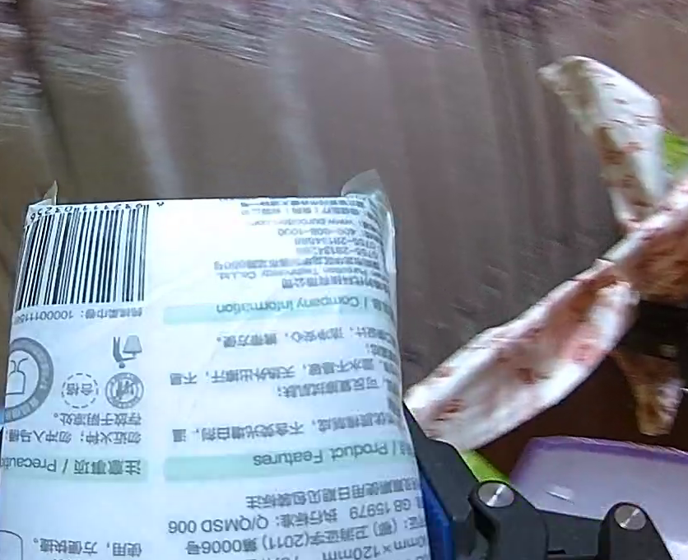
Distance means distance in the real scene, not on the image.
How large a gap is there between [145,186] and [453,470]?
2.242ft

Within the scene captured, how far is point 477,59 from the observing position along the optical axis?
130.7 cm

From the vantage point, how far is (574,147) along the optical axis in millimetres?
1580

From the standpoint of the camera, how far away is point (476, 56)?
1294 mm

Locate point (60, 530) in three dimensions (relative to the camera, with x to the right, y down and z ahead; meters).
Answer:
(-0.042, 0.042, 0.065)

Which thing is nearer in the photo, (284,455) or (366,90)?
(284,455)

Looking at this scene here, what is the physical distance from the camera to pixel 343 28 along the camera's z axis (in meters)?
0.872

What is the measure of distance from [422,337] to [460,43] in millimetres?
747

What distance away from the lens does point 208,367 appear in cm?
8.3

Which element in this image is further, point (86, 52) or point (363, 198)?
point (86, 52)

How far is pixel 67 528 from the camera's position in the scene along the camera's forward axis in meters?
0.065

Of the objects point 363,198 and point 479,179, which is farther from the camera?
point 479,179

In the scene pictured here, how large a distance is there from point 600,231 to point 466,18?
879 millimetres

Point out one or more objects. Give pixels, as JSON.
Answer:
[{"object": "purple box", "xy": [625, 471]}]

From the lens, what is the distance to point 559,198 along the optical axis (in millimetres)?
1654

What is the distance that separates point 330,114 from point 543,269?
47.36 inches

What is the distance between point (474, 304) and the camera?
1.312 meters

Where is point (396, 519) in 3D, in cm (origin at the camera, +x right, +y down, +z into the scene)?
(1.1, 4.0, 8.0)
